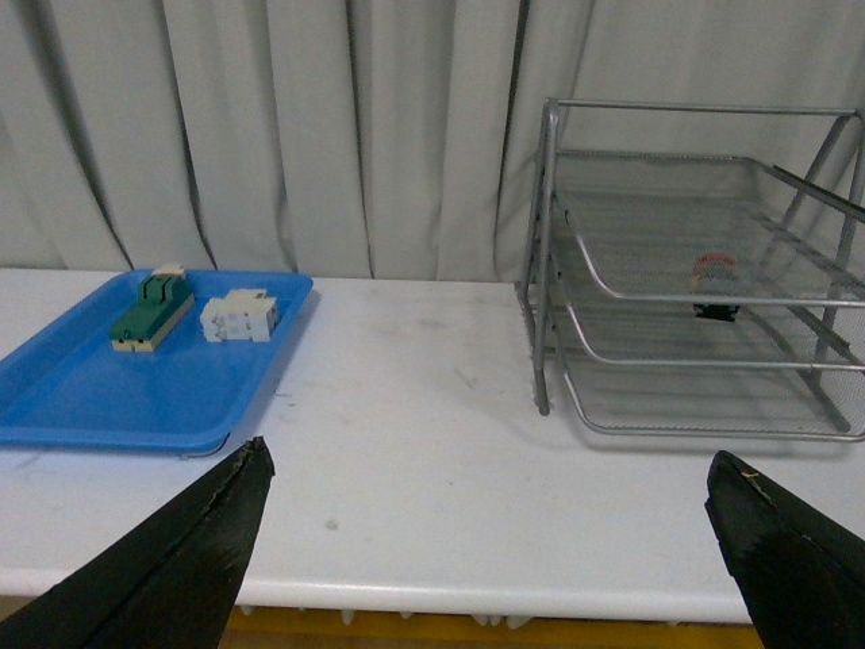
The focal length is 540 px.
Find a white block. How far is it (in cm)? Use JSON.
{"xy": [239, 315], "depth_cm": 60.3}
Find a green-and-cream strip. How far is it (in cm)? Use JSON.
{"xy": [153, 308], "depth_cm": 62.8}
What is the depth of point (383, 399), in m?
0.533
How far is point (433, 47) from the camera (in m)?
0.587
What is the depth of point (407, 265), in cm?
74.6
